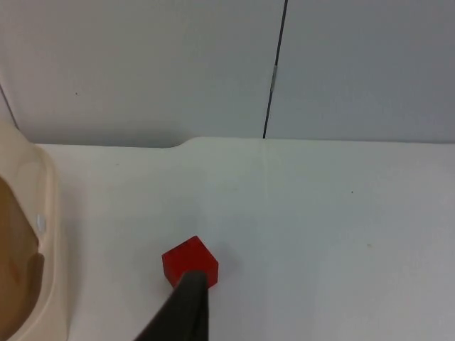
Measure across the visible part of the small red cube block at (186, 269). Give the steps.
True size: about 6.3 cm
Endpoints: (169, 280), (212, 255)
Apparent size = sqrt((212 - 169)^2 + (280 - 255)^2) = 50 px
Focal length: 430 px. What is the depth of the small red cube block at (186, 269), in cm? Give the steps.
Distance = focal length * true size / apparent size = 430 * 6.3 / 50 = 54.2 cm
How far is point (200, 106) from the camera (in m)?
0.67
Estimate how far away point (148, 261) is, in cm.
56.6
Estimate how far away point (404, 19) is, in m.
0.56
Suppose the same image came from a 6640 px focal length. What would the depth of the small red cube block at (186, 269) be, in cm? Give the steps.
Distance = focal length * true size / apparent size = 6640 * 6.3 / 50 = 836.6 cm
